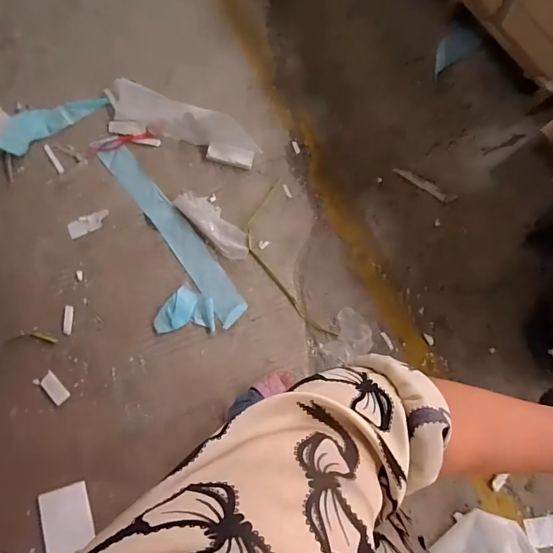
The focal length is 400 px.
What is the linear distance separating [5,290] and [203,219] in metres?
0.659

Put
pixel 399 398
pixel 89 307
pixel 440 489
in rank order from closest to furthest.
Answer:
pixel 399 398, pixel 440 489, pixel 89 307

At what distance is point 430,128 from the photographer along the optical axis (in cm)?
146.9

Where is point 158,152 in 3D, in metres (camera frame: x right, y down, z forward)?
(-0.420, -0.444, 1.417)

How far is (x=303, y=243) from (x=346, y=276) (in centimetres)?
18.7

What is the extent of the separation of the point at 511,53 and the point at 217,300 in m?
1.440

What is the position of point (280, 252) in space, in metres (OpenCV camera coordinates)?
(0.014, -0.082, 1.360)

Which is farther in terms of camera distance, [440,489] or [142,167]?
[142,167]

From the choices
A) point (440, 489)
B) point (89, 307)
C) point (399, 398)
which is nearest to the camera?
point (399, 398)

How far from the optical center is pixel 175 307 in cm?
128.4

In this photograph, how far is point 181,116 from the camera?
1422mm

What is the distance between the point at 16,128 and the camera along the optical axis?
1.348 m

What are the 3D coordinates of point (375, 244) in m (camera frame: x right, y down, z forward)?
(0.339, -0.111, 1.368)

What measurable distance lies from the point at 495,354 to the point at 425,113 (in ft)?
2.965

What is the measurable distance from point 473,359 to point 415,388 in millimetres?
1178

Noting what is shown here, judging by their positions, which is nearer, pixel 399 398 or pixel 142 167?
pixel 399 398

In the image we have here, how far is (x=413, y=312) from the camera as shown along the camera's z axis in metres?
1.316

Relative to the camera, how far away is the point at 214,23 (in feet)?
5.163

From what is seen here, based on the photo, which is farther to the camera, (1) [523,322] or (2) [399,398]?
(1) [523,322]

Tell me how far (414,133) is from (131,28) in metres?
1.139

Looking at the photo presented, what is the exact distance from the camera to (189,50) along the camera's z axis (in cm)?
154.7

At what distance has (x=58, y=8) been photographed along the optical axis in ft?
4.749

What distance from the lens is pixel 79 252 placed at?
131.6 centimetres
